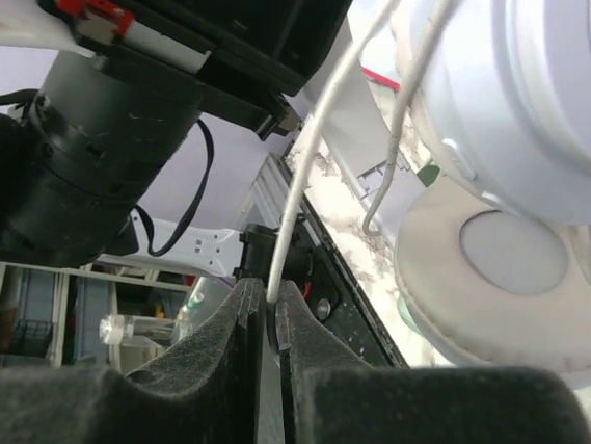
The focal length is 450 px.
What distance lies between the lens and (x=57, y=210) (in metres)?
0.18

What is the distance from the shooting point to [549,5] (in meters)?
0.07

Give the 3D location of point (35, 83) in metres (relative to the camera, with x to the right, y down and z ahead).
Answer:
(-0.405, -0.215, 0.692)

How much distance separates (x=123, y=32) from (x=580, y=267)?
0.514 ft

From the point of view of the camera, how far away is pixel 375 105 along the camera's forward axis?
220mm

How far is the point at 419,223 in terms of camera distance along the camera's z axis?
6.75 inches

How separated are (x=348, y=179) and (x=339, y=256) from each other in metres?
0.45

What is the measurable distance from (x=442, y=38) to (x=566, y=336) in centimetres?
10.2

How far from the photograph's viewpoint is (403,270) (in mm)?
162

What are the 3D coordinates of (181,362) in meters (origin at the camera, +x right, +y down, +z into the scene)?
(-0.020, 0.025, 0.078)

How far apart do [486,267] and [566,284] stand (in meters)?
0.02

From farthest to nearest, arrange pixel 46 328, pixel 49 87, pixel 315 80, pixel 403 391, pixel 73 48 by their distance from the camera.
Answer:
pixel 46 328 > pixel 315 80 > pixel 49 87 > pixel 73 48 > pixel 403 391

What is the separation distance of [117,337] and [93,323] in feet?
5.74

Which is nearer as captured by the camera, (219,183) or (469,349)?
(469,349)

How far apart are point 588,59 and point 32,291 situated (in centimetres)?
296.0

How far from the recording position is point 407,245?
16.6cm

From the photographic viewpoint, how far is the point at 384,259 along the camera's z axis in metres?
0.59

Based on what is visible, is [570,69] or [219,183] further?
[219,183]

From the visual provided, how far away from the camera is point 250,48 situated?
0.16 meters

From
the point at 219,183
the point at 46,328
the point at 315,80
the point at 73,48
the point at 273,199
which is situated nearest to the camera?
the point at 73,48

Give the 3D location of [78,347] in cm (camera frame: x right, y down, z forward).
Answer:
(-116.5, 67.4, 236.8)

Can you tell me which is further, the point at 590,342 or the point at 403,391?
the point at 590,342

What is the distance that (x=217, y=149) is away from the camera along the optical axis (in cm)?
87.9
